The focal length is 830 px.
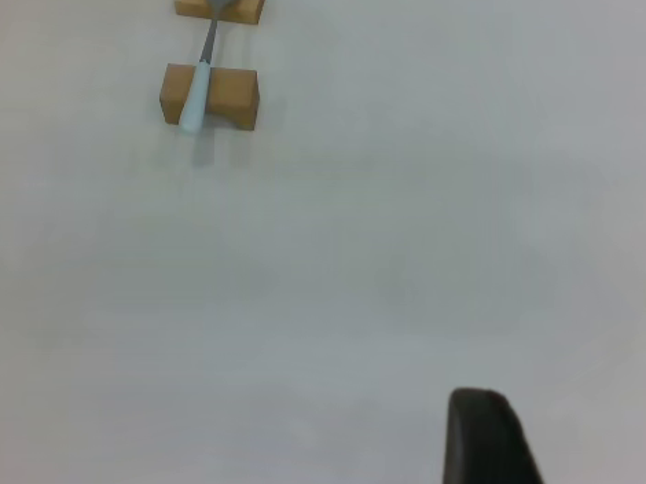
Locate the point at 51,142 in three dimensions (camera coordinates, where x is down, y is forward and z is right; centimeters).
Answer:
(-6.6, 54.8, -18.0)

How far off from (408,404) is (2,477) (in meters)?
0.226

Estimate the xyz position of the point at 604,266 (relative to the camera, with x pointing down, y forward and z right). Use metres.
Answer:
(0.014, 0.517, 0.169)

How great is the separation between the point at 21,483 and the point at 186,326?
0.122 m

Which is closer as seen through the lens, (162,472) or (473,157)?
(162,472)

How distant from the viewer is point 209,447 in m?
0.462

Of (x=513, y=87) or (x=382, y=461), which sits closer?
(x=382, y=461)

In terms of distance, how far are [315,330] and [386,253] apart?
6.7 centimetres

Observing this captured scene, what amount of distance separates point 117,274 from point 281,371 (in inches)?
4.65

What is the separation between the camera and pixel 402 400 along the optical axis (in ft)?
1.564

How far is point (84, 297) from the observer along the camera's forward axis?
50.0 centimetres

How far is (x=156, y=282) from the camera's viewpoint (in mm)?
505

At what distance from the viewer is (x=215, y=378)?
1.572 ft

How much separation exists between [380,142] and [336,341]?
0.467ft

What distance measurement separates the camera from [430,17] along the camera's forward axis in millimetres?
602

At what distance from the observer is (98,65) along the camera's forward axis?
57.8 cm

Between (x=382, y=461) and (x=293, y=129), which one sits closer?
(x=382, y=461)

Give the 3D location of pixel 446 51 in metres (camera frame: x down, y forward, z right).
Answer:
(-0.134, 0.589, 0.086)

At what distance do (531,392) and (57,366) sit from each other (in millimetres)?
270

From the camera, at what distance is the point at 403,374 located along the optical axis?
483 millimetres

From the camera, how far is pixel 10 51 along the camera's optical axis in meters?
0.581
